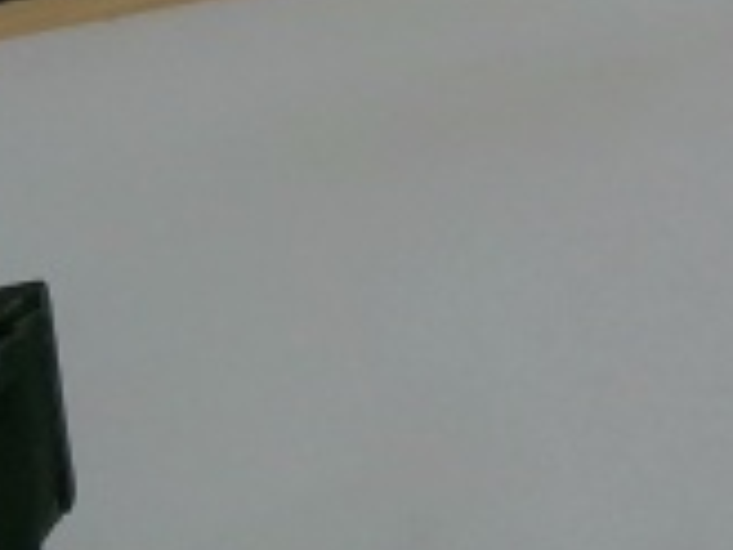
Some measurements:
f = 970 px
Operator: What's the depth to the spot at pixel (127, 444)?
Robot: 8.5in
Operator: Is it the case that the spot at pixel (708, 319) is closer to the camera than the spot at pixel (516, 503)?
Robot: No
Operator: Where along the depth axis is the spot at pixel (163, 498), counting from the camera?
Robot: 8.0in
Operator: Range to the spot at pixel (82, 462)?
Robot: 8.4in
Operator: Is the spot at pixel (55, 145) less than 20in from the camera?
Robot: Yes
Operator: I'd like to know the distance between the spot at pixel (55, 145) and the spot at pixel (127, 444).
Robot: 5.6in
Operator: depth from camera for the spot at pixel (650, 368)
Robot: 8.8in
